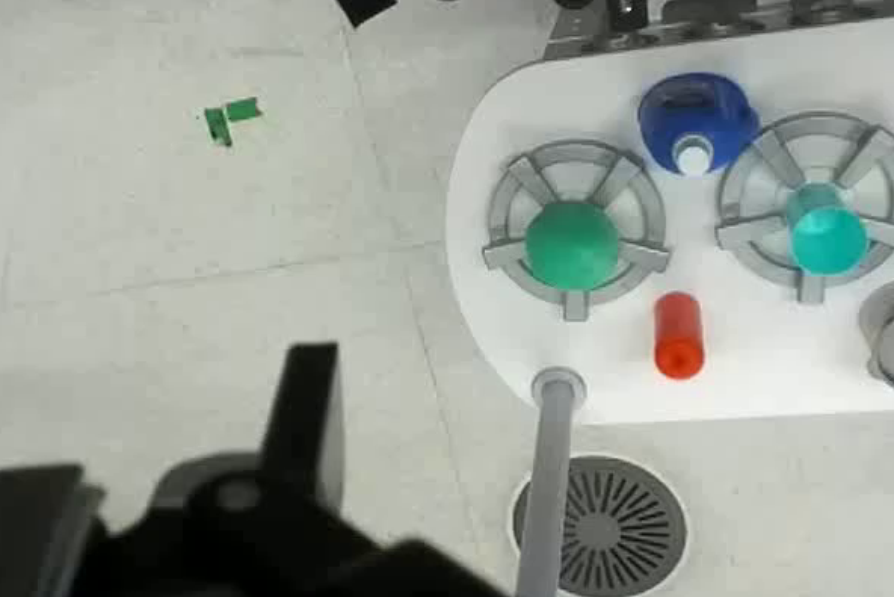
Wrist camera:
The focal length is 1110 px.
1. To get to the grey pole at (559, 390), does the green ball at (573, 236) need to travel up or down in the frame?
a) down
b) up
a
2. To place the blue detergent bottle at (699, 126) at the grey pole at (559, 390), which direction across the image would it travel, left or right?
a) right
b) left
b
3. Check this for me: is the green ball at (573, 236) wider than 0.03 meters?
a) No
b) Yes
b
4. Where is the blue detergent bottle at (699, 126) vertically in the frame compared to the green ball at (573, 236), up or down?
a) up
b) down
a
